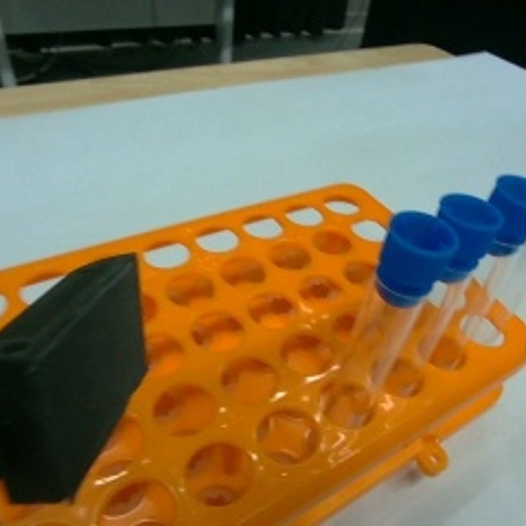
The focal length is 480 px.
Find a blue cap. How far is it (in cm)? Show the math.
Position in the image: (472, 215)
Edges: (471, 196), (471, 270)
Size in pixels = 270 − 196 = 74 px
Actual size ≈ 1.9 cm
Depth = focal length × actual size ÷ size in pixels = 480 × 1.9 ÷ 74 = 12.3 cm
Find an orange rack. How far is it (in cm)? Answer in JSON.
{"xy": [224, 454], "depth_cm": 13.7}
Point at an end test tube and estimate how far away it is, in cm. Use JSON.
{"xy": [362, 378], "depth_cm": 14.2}
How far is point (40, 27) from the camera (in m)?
1.485
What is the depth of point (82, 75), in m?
1.803
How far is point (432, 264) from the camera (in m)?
0.106
